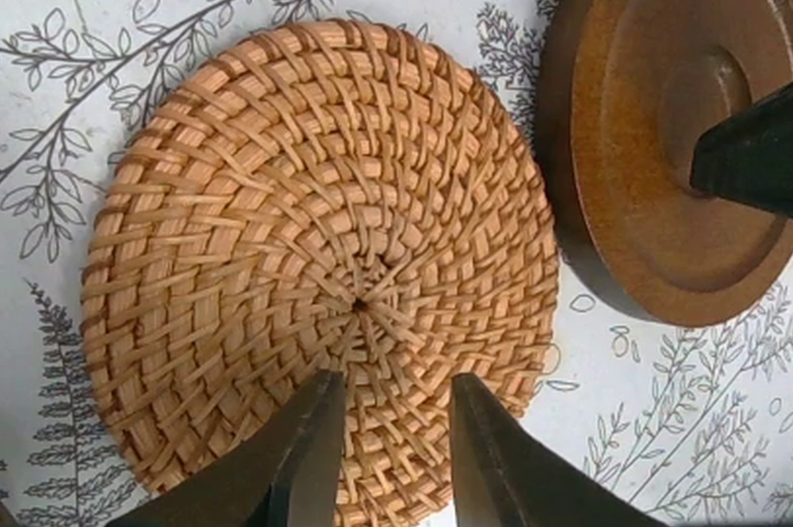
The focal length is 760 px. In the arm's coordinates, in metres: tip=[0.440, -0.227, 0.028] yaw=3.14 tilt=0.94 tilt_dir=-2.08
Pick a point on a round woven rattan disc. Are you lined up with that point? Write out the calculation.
Round woven rattan disc: at (331, 205)
Going straight down, the gripper lands at: (367, 376)
Gap right in the image ≈ -0.009 m
Gap up in the image ≈ 0.035 m
Image right, in the arm's axes = (cos(yaw), sin(yaw)) = (cos(3.14), sin(3.14)) = (-1.000, 0.002)
Image up, in the arm's axes = (-sin(yaw), cos(yaw)) = (-0.002, -1.000)
Move = gap right * image right + gap up * image up = -0.009 * (-1.000, 0.002) + 0.035 * (-0.002, -1.000) = (0.009, -0.035) m
Target = tip + move = (0.440, -0.227) + (0.009, -0.035) = (0.449, -0.262) m
Length of the move = sqrt(0.009^2 + (-0.035)^2) = 0.036 m
Lined up (within 0.02 m)? 0.036 >= 0.02, so no
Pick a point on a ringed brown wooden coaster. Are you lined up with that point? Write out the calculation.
Ringed brown wooden coaster: at (686, 20)
Going straight down, the gripper lands at: (367, 376)
Gap right in the image ≈ 0.090 m
Gap up in the image ≈ 0.083 m
Image right, in the arm's axes = (cos(yaw), sin(yaw)) = (cos(3.14), sin(3.14)) = (-1.000, 0.002)
Image up, in the arm's axes = (-sin(yaw), cos(yaw)) = (-0.002, -1.000)
Move = gap right * image right + gap up * image up = 0.090 * (-1.000, 0.002) + 0.083 * (-0.002, -1.000) = (-0.090, -0.083) m
Target = tip + move = (0.440, -0.227) + (-0.090, -0.083) = (0.350, -0.310) m
Length of the move = sqrt((-0.090)^2 + (-0.083)^2) = 0.122 m
Lined up (within 0.02 m)? 0.122 >= 0.02, so no
